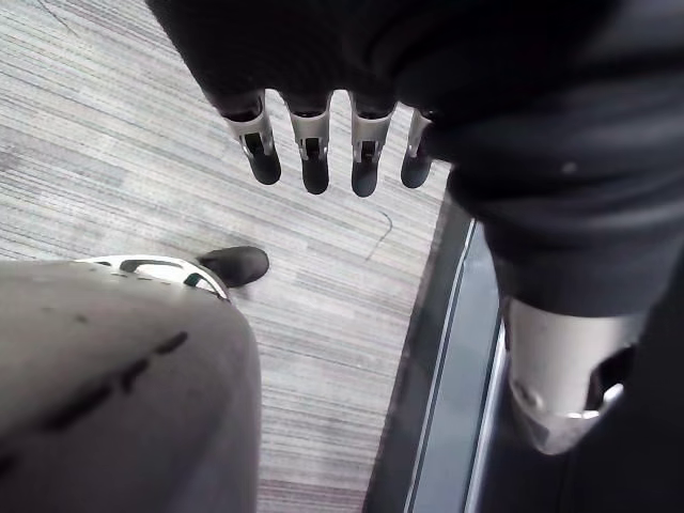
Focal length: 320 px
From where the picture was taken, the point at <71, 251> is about 50.4 cm away.
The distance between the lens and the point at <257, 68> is 8.2 cm.
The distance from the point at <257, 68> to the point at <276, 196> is 54.3 cm.
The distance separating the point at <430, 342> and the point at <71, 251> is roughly 61.4 cm.
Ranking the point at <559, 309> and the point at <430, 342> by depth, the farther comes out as the point at <430, 342>.
